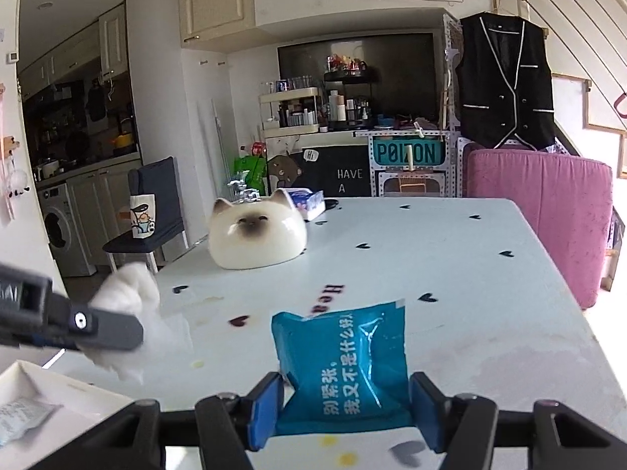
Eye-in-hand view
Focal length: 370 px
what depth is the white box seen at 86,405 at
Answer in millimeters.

296 millimeters

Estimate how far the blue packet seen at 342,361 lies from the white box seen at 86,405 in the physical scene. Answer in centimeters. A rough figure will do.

32 centimeters

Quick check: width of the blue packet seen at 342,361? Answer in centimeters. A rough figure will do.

5 centimeters

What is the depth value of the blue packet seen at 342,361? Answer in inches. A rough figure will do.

6 inches

